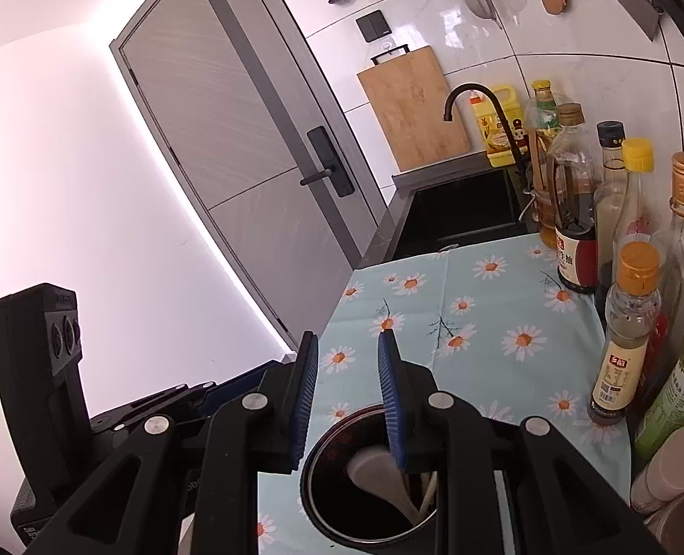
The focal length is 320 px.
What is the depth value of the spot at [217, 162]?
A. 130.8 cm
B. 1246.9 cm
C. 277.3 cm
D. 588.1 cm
A
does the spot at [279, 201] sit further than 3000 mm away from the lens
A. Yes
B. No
B
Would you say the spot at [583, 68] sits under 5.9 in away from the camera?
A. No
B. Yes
A
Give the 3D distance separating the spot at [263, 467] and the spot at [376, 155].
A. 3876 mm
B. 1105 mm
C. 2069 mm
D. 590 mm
B
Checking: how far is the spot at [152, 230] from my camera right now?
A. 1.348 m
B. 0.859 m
A
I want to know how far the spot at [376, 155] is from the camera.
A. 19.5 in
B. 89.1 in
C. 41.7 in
C
